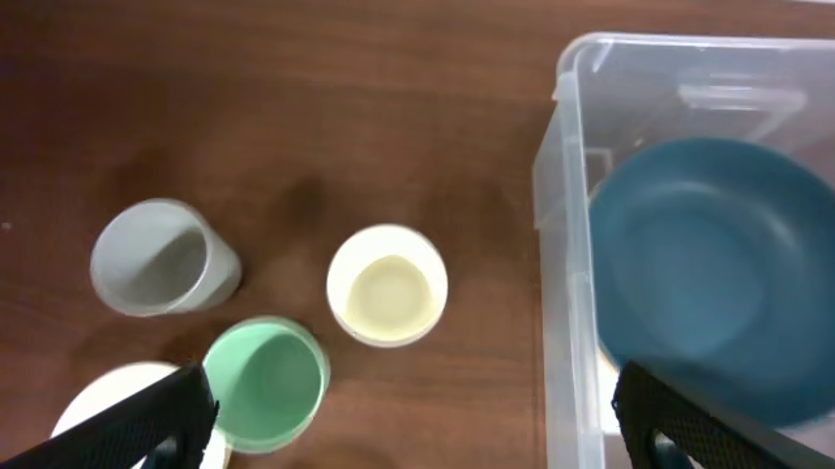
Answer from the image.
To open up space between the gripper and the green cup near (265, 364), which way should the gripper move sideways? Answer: right
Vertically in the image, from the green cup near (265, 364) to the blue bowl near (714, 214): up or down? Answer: up
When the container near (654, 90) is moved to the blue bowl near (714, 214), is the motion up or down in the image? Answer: down
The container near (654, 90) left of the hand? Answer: No.
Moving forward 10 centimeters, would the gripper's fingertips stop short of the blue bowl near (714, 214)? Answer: Yes.
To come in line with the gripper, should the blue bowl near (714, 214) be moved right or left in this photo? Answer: left
